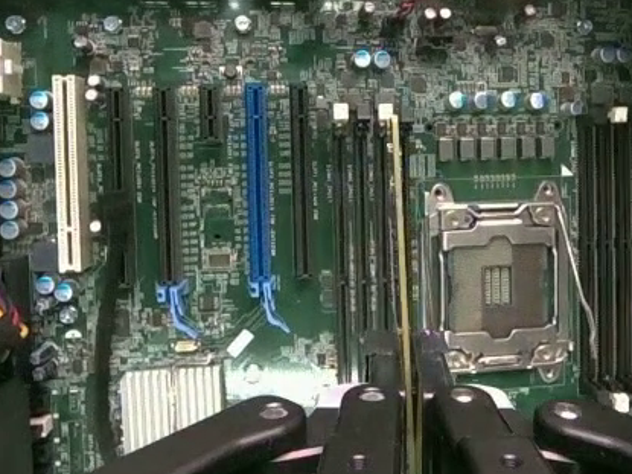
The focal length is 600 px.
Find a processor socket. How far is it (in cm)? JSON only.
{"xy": [494, 258], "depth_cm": 29.9}
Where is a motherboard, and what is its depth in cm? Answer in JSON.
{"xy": [207, 197], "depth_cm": 28.2}
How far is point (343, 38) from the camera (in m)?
0.29
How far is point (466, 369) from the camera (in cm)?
29.6
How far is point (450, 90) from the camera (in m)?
0.30
